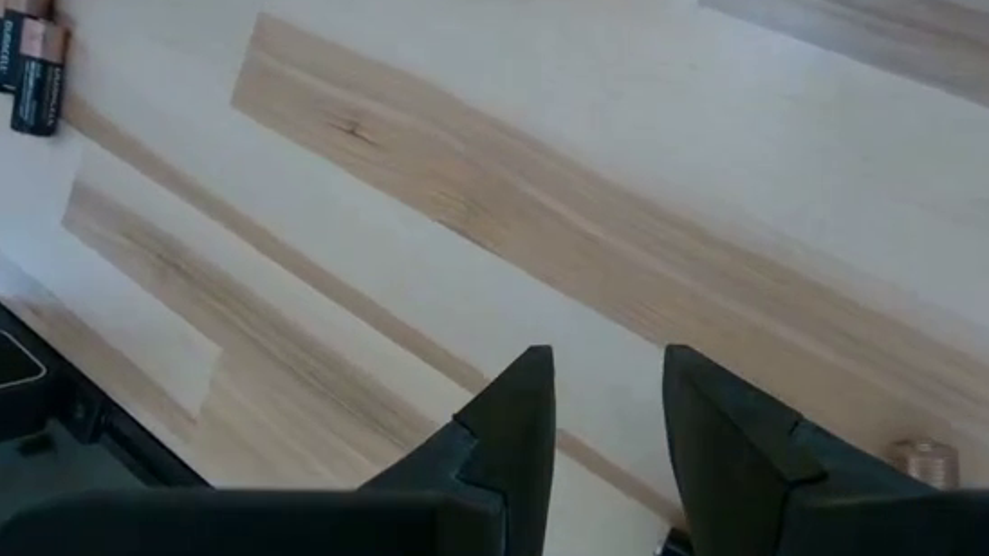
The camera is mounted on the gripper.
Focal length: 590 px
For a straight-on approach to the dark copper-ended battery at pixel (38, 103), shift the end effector 23 cm left and 4 cm up.
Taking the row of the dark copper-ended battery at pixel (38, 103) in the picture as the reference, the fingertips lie below it.
